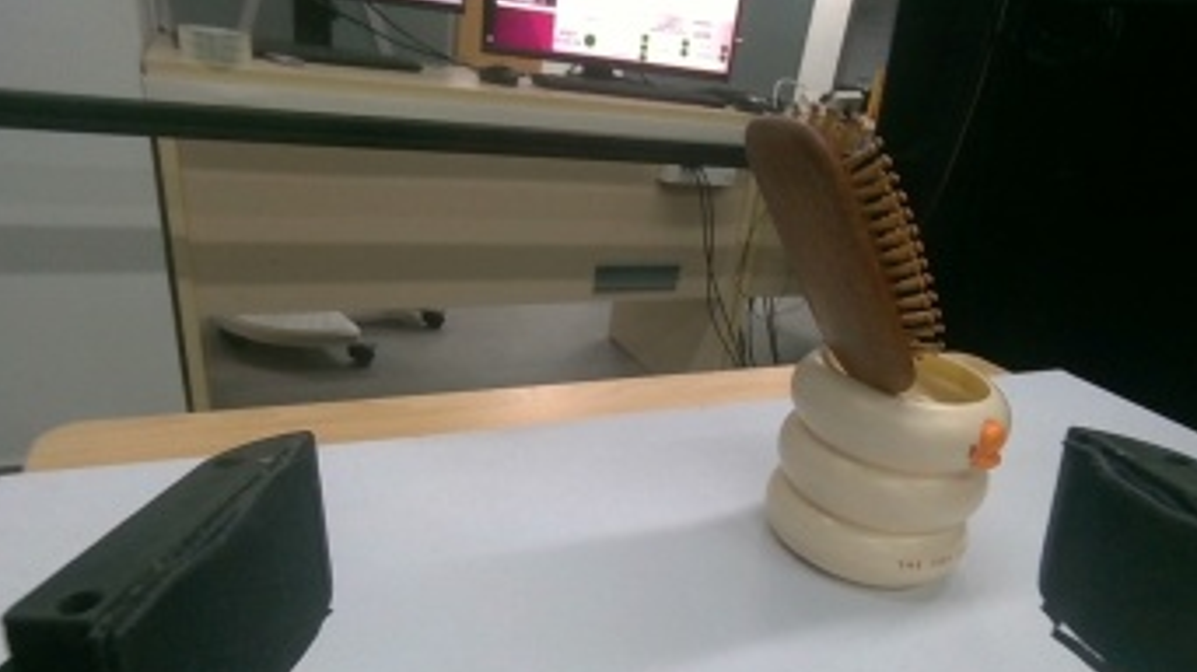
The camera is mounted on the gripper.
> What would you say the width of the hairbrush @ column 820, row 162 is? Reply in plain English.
The width of the hairbrush @ column 820, row 162 is 5.0 cm.
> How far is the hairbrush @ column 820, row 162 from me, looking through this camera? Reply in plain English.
By my estimate, the hairbrush @ column 820, row 162 is 27.6 cm from the camera.
